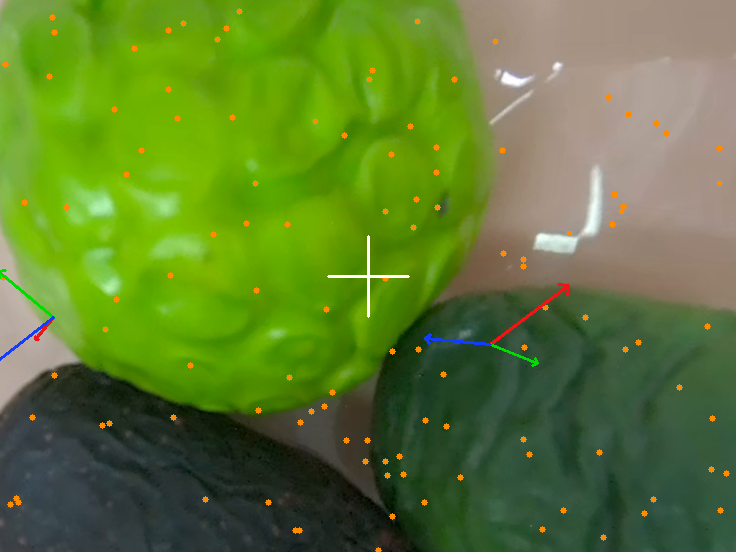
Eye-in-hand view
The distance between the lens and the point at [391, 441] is 101mm.
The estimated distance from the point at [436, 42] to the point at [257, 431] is 57mm.
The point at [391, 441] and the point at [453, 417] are 11mm apart.
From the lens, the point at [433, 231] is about 91mm away.
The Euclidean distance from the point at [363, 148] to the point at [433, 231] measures 15mm.
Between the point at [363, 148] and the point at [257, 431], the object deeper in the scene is the point at [257, 431].
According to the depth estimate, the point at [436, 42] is 92mm from the camera.
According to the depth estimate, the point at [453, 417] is 96mm from the camera.
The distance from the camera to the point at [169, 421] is 96mm.
